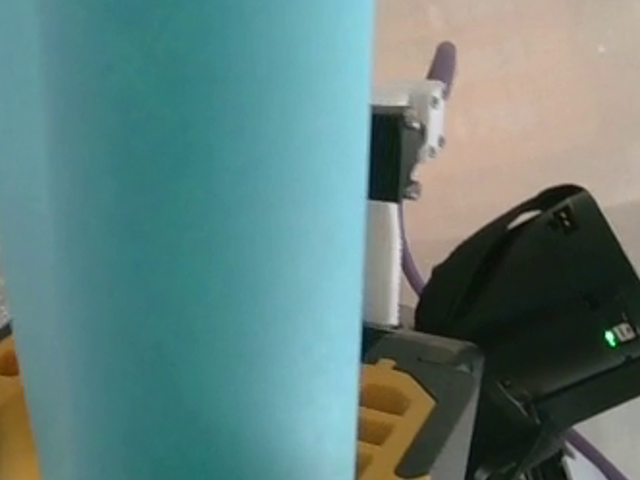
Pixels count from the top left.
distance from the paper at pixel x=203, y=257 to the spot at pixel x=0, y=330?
approx. 15.3 cm
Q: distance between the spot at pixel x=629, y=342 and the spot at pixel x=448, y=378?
approx. 10.0 cm
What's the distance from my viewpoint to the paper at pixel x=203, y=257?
approx. 4.8 cm
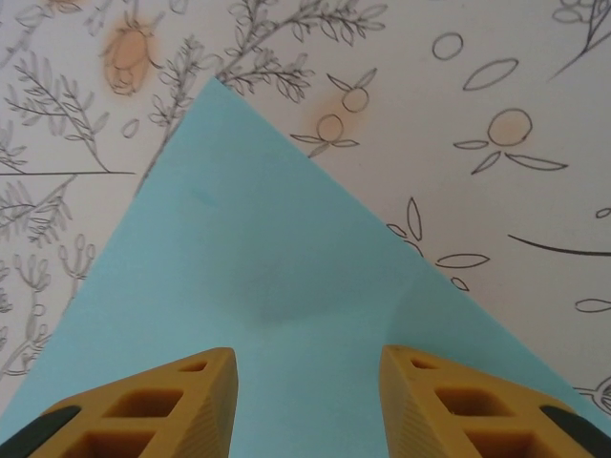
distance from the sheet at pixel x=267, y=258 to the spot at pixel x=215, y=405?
approx. 4.0 cm
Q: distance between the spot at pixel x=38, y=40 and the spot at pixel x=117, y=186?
approx. 5.7 cm
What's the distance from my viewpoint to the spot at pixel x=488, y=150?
approx. 8.3 cm
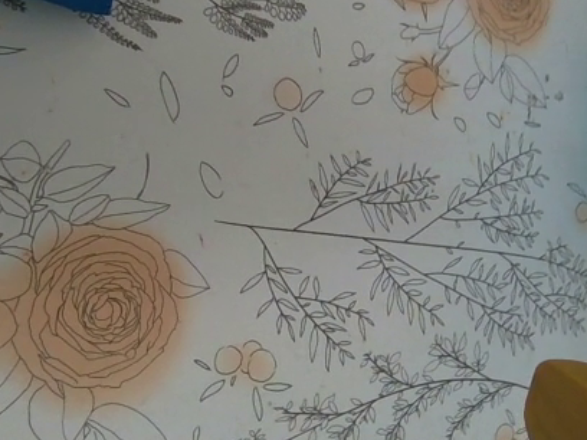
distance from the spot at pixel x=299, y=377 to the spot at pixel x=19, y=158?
approx. 9.9 cm
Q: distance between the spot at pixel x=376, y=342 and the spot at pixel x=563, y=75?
approx. 12.3 cm
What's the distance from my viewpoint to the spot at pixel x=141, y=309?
approx. 14.5 cm
